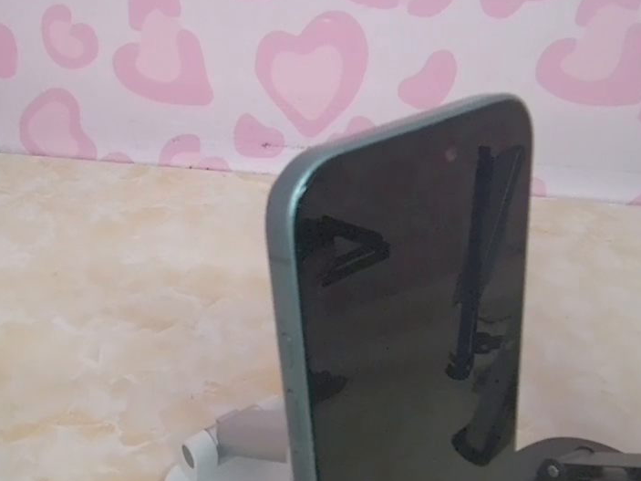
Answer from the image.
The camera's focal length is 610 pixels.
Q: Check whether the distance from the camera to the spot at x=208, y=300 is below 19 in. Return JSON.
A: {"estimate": true}
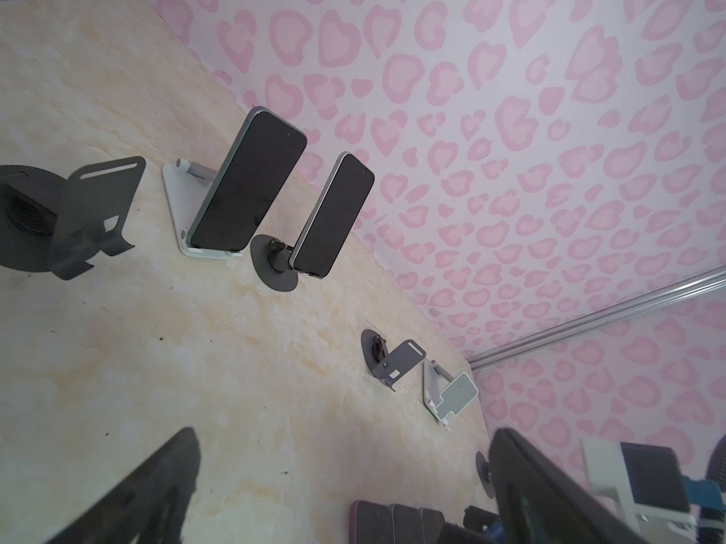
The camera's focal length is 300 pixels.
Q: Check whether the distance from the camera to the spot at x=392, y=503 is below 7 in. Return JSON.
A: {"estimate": false}
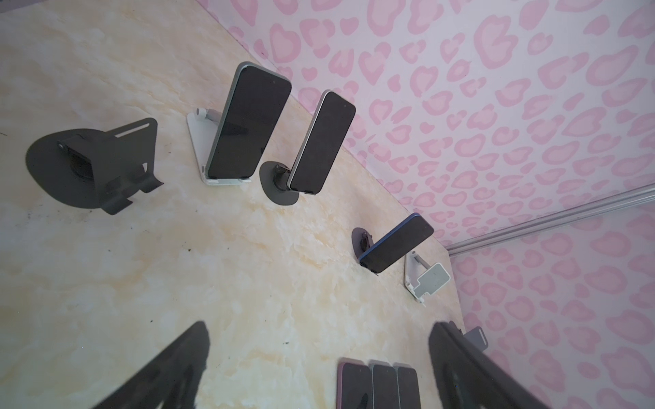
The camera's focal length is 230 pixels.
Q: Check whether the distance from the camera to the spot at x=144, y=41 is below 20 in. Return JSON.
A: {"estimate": true}
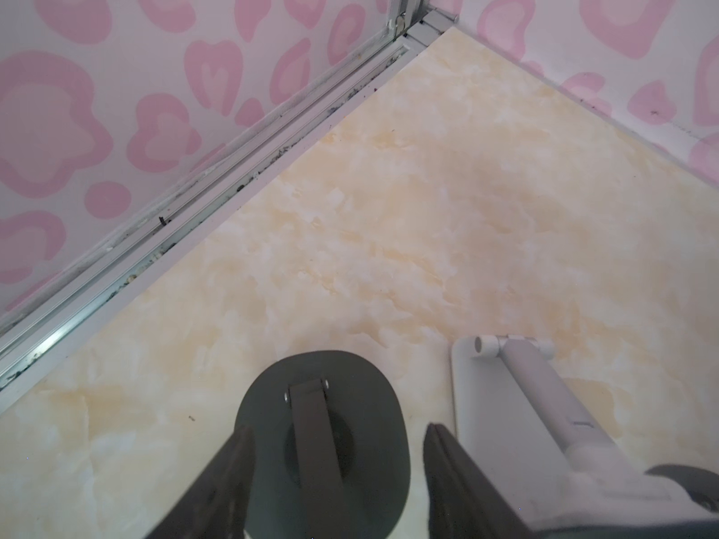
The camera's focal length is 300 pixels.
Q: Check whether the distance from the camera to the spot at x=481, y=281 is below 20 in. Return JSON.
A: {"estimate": true}
